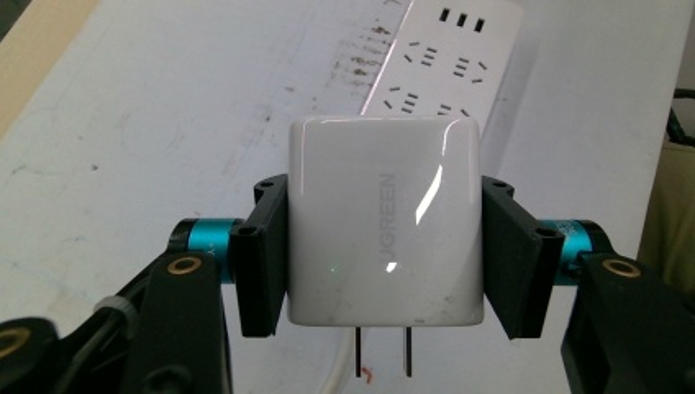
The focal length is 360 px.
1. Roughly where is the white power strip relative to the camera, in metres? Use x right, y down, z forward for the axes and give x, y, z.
(0.071, -0.095, 0.265)
